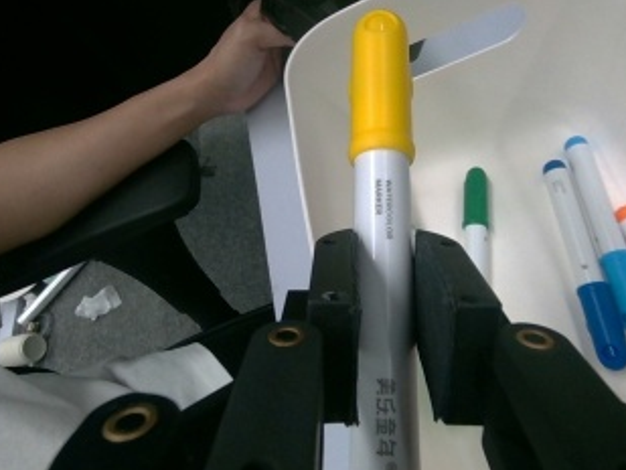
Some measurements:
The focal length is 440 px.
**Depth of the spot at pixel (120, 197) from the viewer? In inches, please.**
15.7

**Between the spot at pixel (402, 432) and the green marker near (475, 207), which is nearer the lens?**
spot at pixel (402, 432)

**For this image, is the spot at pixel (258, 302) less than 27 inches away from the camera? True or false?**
false

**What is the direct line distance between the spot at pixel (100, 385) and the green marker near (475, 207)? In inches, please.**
14.7

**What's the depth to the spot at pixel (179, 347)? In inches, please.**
19.0

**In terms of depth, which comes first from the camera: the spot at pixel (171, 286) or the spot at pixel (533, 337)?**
spot at pixel (533, 337)

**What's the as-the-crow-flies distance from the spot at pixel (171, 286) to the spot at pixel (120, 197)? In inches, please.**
6.4

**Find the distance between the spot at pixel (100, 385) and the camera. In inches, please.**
16.7

